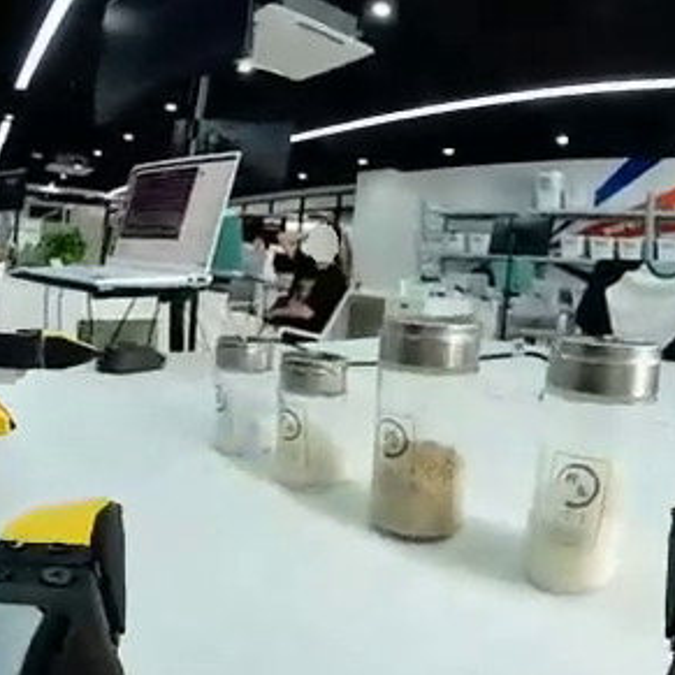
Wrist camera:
- What gripper opening do I need for the seasoning bottle at (430, 356)?
- Approx. 45 mm.
- Find the distance between the lid at (590, 367) and the camera.
- Approx. 188 mm.
- Which is further into the scene, the laptop or the seasoning bottle at (430, 356)?
- The laptop.
- Any idea how far the lid at (590, 367) is from the seasoning bottle at (430, 356)?
- Approx. 79 mm.
